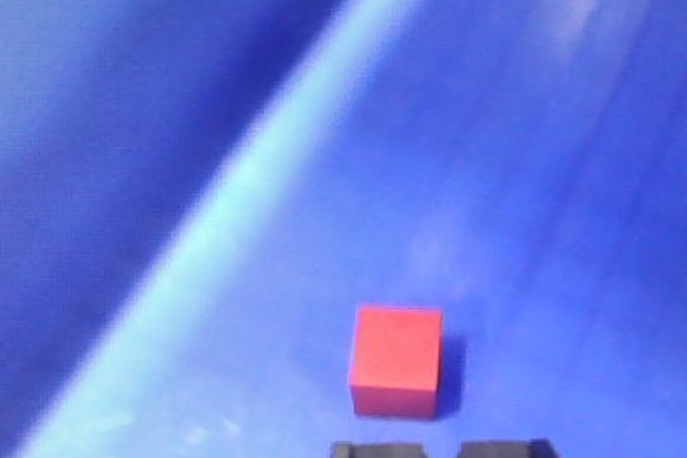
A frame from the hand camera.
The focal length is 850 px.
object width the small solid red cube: 3 cm
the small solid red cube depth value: 35 cm
